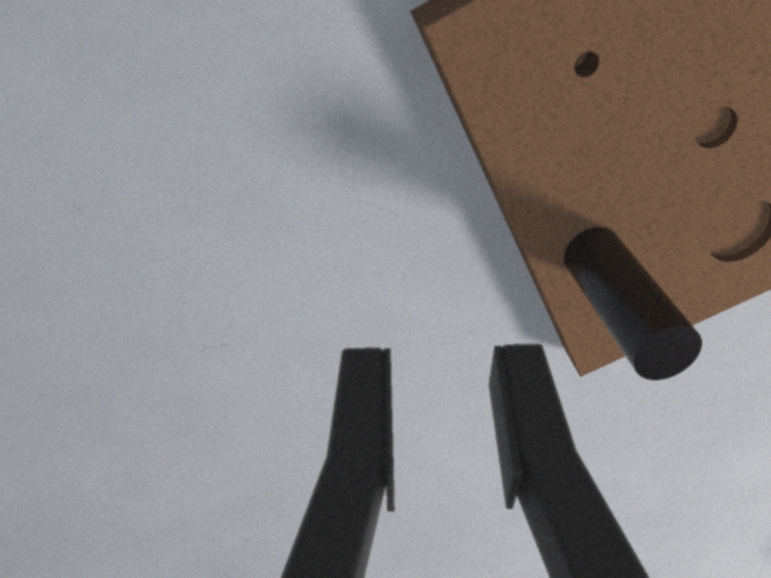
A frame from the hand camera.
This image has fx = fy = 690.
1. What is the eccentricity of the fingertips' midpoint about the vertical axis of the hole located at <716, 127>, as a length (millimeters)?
About 96 millimetres.
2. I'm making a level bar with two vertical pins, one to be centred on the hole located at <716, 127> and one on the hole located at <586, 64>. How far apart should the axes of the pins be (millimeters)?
About 47 millimetres.
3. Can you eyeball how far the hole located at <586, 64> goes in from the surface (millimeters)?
About 9 millimetres.
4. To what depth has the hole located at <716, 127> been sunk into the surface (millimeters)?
About 4 millimetres.
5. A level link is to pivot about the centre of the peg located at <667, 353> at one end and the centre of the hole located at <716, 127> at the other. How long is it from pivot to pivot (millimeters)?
About 49 millimetres.
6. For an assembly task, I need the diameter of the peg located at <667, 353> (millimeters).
About 18 millimetres.
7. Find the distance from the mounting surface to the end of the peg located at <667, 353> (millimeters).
About 49 millimetres.
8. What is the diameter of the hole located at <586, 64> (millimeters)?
About 7 millimetres.
